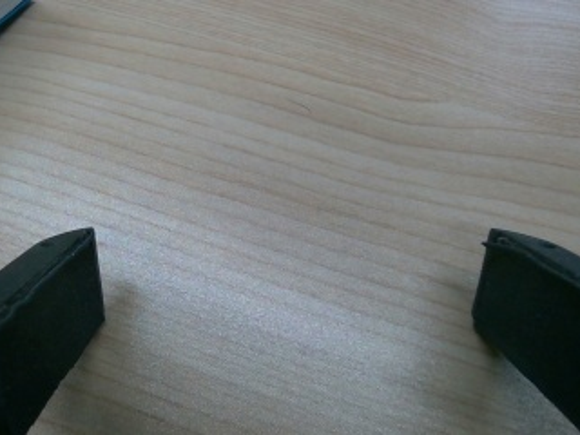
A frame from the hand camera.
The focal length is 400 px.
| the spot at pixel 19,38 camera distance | 0.133 metres |
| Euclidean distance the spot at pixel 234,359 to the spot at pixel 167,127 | 0.072 metres |
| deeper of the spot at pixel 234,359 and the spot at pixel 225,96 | the spot at pixel 225,96 |
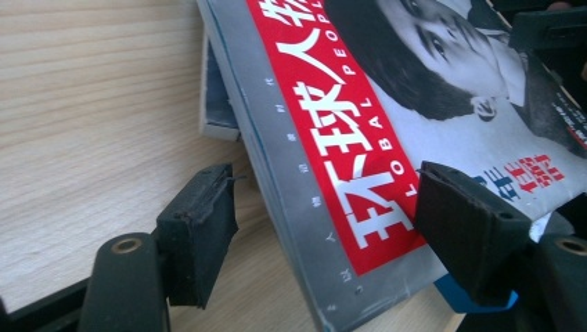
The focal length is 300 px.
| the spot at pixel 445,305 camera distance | 0.183 metres |
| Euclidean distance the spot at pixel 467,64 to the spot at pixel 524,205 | 0.094 metres |
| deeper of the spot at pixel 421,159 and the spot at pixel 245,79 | the spot at pixel 421,159 |
